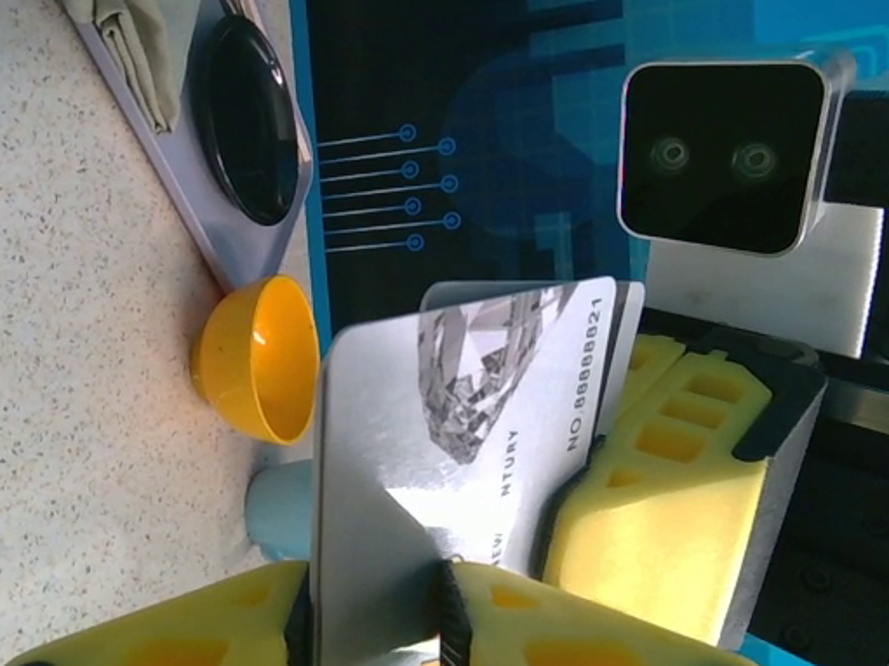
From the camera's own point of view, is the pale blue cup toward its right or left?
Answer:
Left
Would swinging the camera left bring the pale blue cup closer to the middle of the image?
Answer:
Yes
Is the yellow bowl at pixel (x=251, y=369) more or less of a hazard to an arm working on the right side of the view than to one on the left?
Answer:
Less
